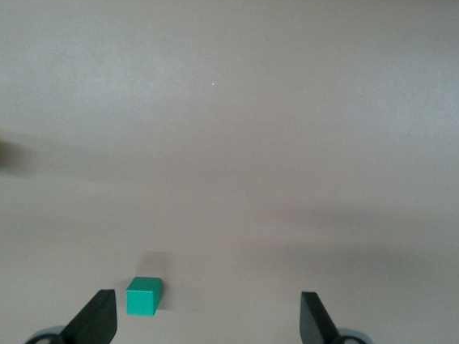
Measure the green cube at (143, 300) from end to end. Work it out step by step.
Real size ≈ 6.7 cm
Edges: (143, 277), (143, 315)
Size in pixels = 315 − 277 = 38 px
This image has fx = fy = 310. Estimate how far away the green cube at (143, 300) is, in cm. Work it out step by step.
Distance = focal length × real size / size in pixels = 310 × 6.7 / 38 = 54.7 cm
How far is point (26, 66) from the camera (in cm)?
52.2
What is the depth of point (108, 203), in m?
0.566
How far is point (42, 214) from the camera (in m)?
0.571
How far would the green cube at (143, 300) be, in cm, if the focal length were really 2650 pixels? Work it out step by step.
Distance = focal length × real size / size in pixels = 2650 × 6.7 / 38 = 467.2 cm
